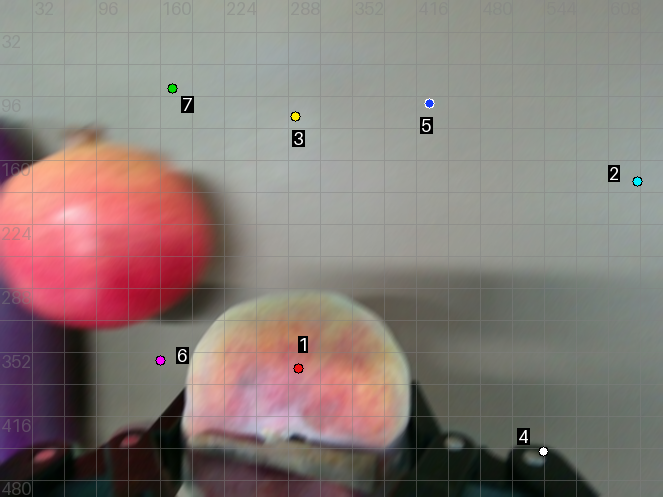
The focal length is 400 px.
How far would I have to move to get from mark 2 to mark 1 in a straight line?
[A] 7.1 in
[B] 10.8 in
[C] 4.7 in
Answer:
A
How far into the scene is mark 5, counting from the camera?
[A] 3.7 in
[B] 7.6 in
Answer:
B
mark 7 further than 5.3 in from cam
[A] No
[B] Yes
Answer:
B
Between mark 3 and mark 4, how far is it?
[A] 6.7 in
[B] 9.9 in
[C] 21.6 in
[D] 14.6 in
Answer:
A
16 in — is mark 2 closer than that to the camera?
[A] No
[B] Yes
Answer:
B
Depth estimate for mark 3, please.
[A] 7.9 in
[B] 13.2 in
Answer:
A
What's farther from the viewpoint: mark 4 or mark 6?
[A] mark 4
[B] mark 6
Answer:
B
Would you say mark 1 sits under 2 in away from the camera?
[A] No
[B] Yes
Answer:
A
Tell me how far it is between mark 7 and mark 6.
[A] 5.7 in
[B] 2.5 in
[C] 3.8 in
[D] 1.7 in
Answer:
A
